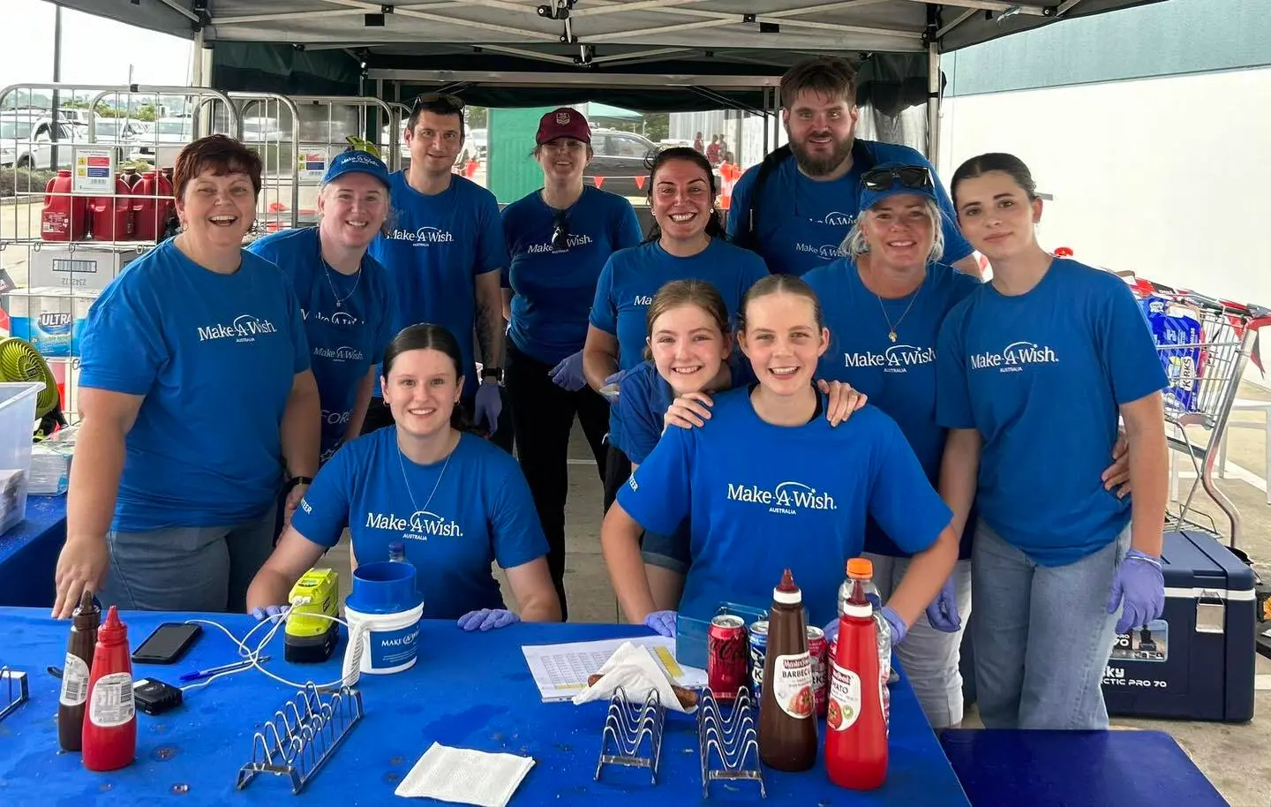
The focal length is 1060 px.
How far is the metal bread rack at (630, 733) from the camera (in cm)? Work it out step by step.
Endpoints: (610, 699), (601, 778)
Actual size: about 12.8 cm
Size in the image = sqrt((610 - 601)^2 + (778 - 699)^2) = 80 px
Depth = focal length * actual size / size in the image = 1060 * 12.8 / 80 = 169.6 cm
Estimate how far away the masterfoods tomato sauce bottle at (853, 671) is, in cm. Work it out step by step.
Endpoints: (857, 580), (855, 789)
Actual size: about 31.0 cm
Size in the image = sqrt((857 - 855)^2 + (789 - 580)^2) = 209 px
Depth = focal length * actual size / size in the image = 1060 * 31.0 / 209 = 157.2 cm
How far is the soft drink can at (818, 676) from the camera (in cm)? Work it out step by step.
Endpoints: (817, 627), (822, 716)
Actual size: about 14.5 cm
Size in the image = sqrt((822 - 817)^2 + (716 - 627)^2) = 89 px
Depth = focal length * actual size / size in the image = 1060 * 14.5 / 89 = 172.7 cm
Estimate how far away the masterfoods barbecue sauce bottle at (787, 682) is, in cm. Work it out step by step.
Endpoints: (788, 569), (787, 771)
Actual size: about 30.3 cm
Size in the image = sqrt((788 - 787)^2 + (771 - 569)^2) = 202 px
Depth = focal length * actual size / size in the image = 1060 * 30.3 / 202 = 159.0 cm
